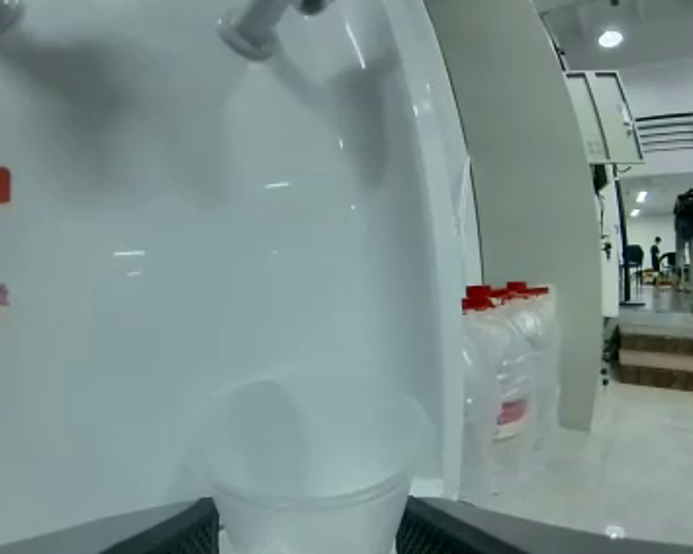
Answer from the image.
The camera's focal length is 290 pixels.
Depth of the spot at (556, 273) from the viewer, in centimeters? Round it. Approximately 90 centimeters
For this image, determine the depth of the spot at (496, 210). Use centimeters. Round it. Approximately 105 centimeters
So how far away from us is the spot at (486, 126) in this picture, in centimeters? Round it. Approximately 105 centimeters
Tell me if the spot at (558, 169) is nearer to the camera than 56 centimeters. No
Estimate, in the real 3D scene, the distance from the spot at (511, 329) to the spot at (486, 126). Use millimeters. Approximately 789 millimeters
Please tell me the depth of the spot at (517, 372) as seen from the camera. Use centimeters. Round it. Approximately 62 centimeters
